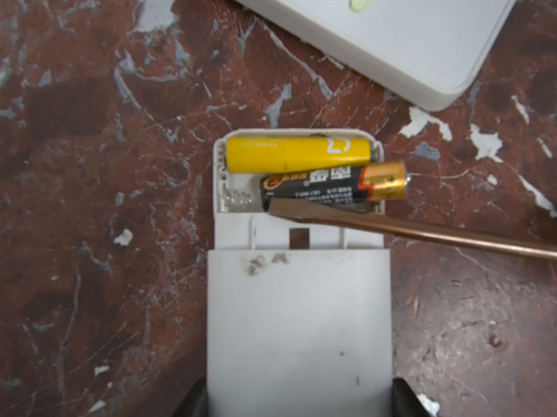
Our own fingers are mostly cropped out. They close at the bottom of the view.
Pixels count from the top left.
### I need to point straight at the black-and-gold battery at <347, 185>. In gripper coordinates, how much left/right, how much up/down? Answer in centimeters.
Right 1.3 cm, then up 5.8 cm.

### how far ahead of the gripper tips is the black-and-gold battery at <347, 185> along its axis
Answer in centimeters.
~2.1 cm.

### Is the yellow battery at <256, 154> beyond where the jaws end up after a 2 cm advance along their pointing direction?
Yes.

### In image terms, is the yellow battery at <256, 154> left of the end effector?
Yes.

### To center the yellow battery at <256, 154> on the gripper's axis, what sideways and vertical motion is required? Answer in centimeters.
Left 1.3 cm, then up 6.4 cm.

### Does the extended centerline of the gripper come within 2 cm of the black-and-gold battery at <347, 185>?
No.

